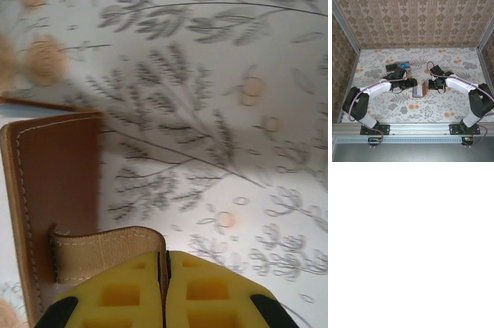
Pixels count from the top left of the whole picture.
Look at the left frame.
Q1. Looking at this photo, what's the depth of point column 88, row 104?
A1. 154 mm

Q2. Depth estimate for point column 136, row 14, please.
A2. 137 mm

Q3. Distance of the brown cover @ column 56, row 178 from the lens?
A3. 112 mm

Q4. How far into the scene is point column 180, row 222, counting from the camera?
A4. 152 mm

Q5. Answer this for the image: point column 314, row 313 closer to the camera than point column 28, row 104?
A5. yes

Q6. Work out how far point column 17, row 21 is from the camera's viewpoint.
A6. 157 mm

